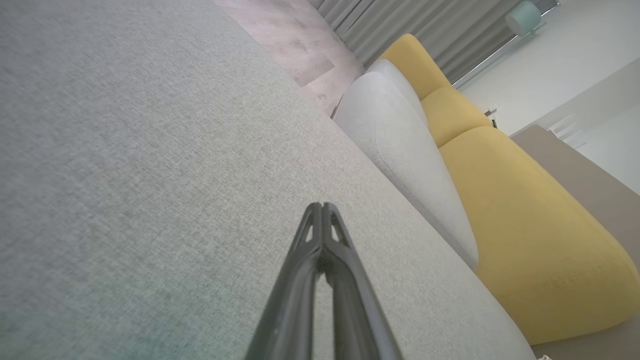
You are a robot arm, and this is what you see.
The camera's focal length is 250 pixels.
<question>Measure the straight-line distance from the spot at (394, 298) to the spot at (568, 252). In cm, please. Use a full sentence.</question>
<answer>A string stretched from the spot at (394, 298) to the spot at (568, 252) would measure 76.5 cm.</answer>
<question>Find the distance between the spot at (68, 47) and the camera. In cm, please. Use a full sentence.</question>
<answer>From where the picture was taken, the spot at (68, 47) is about 13.7 cm away.</answer>
<question>Estimate depth: the spot at (177, 313). In cm, please. Use a full sentence.</question>
<answer>The spot at (177, 313) is at a depth of 10.9 cm.</answer>
